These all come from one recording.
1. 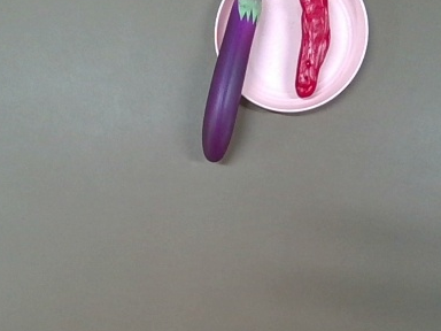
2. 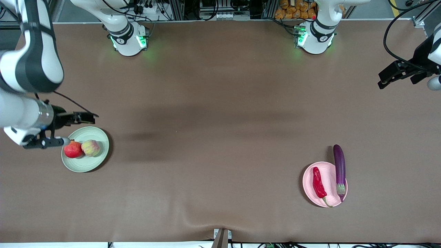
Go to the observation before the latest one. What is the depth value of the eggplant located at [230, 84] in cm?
56.2 cm
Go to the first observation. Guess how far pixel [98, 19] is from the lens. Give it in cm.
63.5 cm
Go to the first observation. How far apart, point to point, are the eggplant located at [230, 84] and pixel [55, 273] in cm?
37.5 cm
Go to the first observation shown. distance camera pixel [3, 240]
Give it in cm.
65.4 cm
